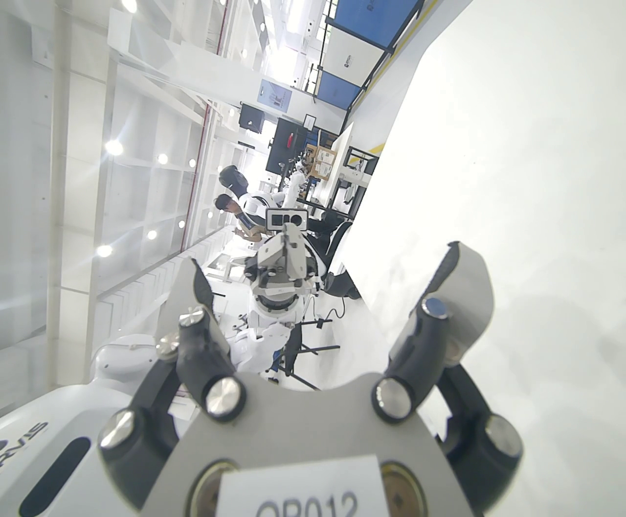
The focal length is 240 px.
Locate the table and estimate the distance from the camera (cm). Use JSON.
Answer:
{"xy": [539, 146], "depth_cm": 20.8}

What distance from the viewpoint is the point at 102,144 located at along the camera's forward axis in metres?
3.65

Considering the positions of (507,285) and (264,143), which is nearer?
(507,285)

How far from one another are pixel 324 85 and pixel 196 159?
12.642 ft

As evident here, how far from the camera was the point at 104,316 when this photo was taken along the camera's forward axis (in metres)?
4.59

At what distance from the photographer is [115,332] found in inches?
191.53

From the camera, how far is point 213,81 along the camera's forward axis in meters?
4.67

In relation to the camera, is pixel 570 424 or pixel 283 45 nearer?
pixel 570 424

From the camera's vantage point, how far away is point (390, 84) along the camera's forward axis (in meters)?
2.84

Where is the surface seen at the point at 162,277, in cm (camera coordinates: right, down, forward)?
(-397.2, 80.5, 557.0)

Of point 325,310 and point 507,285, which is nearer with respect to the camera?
point 507,285

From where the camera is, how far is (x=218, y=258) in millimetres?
6334

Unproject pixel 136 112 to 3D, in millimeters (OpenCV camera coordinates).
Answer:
(-3697, -2718, 4432)

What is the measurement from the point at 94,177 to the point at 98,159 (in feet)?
1.05

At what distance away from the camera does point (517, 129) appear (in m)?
0.23

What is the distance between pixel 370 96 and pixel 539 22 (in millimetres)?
4192

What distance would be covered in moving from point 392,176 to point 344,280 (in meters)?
1.47

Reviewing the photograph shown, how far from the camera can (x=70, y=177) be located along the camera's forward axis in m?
3.54
